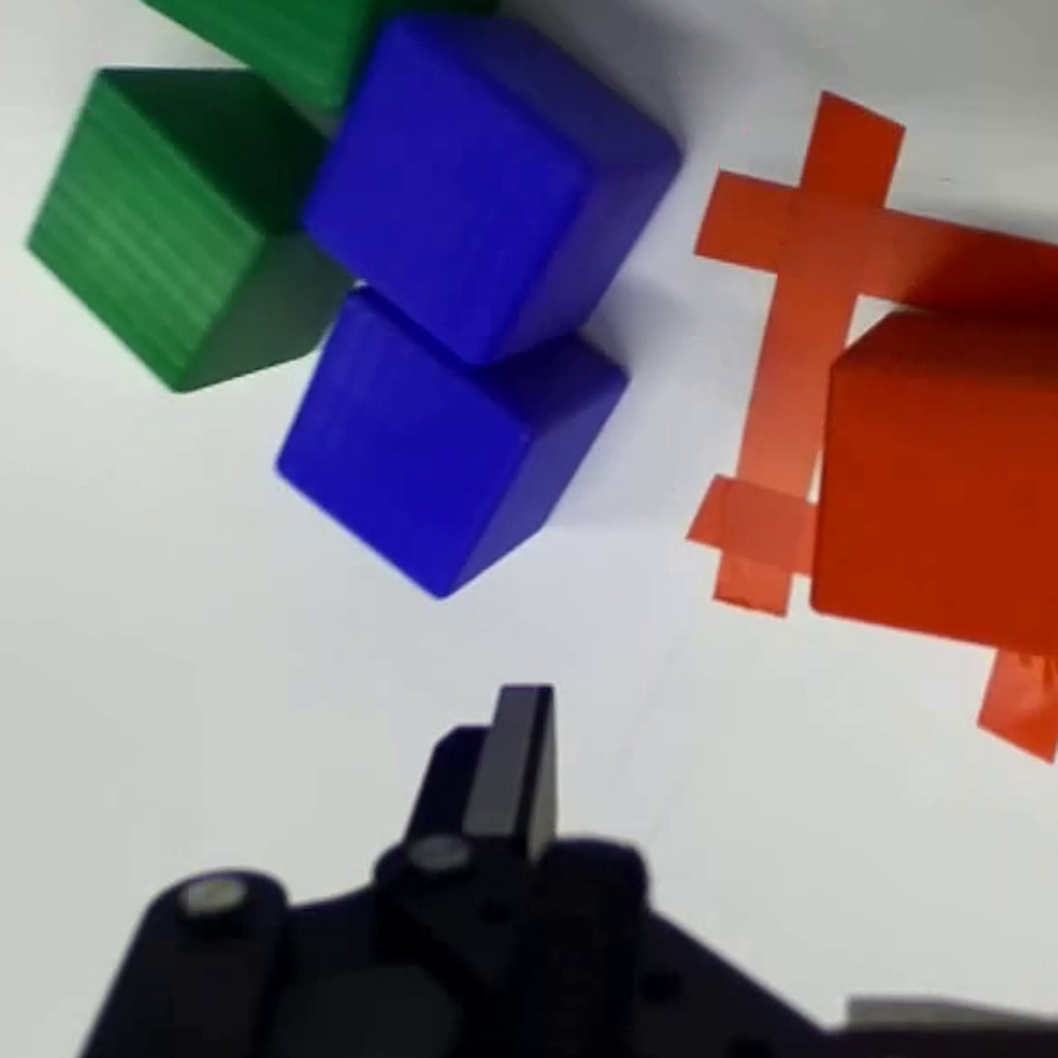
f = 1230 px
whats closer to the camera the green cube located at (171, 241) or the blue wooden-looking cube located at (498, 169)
blue wooden-looking cube
